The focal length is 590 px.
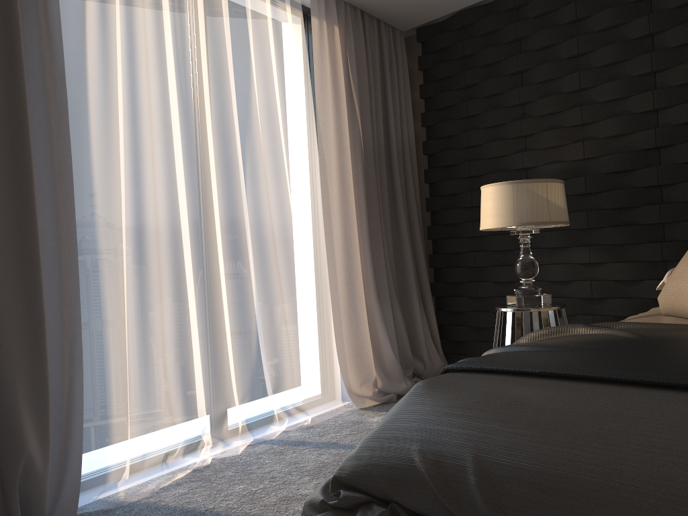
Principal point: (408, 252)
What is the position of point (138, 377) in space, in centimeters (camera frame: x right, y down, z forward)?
(-114, 53, 249)

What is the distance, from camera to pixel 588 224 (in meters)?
3.36

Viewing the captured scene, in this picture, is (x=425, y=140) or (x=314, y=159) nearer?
(x=314, y=159)

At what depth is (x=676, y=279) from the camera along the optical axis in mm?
2089

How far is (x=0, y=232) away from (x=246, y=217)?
1136 mm

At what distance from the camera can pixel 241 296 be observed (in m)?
2.92

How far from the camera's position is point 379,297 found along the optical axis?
362 cm

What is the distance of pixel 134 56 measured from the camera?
8.17 ft

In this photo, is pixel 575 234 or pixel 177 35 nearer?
pixel 177 35

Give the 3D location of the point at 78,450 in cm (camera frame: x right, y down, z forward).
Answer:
(-118, 71, 211)

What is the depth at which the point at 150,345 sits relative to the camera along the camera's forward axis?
2.50m

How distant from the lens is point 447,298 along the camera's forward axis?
407cm

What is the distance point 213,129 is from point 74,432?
148cm

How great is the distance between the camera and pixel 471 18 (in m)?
3.86

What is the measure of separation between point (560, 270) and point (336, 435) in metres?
1.58

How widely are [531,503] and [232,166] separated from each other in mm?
2245

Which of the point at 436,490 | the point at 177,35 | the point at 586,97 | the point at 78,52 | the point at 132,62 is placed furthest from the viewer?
the point at 586,97

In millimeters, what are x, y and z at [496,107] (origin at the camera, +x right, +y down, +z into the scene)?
(560, -925, 3788)

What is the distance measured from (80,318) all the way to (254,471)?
97cm

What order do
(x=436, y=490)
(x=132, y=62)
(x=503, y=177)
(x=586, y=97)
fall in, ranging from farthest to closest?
1. (x=503, y=177)
2. (x=586, y=97)
3. (x=132, y=62)
4. (x=436, y=490)

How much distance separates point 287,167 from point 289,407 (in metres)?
1.31

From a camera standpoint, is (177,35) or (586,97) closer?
(177,35)

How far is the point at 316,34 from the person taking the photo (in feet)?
11.4
